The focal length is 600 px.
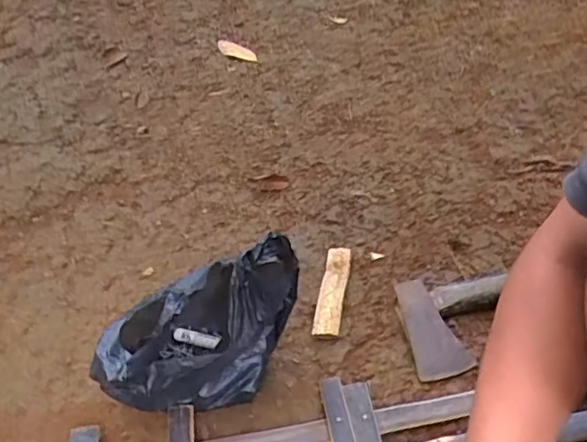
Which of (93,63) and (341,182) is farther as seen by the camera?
(93,63)

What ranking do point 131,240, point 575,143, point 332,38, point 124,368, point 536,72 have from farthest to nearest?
point 332,38 → point 536,72 → point 575,143 → point 131,240 → point 124,368

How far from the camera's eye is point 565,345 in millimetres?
426

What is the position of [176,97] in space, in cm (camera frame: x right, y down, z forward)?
(-21.1, -22.1, 108.6)

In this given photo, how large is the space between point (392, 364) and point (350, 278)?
0.432 feet

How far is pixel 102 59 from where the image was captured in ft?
4.02

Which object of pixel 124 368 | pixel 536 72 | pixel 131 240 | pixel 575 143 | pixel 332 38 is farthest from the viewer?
pixel 332 38

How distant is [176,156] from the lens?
0.99 meters

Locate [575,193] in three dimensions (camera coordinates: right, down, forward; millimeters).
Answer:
(159, -16, 340)

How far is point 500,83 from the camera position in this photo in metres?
1.07

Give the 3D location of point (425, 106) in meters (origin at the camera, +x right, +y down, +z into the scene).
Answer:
(0.228, -0.198, 1.047)

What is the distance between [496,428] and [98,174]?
741 mm

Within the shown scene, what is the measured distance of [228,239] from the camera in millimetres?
843

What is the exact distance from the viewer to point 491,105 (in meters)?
1.04

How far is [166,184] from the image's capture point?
93.9 cm

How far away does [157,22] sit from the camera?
1.32 metres

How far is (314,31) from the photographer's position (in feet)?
4.02

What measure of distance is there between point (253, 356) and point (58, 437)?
0.23 m

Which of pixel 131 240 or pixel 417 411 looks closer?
pixel 417 411

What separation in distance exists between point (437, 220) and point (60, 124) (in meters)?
0.67

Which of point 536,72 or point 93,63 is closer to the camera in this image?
point 536,72

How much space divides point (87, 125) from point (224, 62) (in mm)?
280

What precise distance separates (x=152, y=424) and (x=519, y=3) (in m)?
1.13
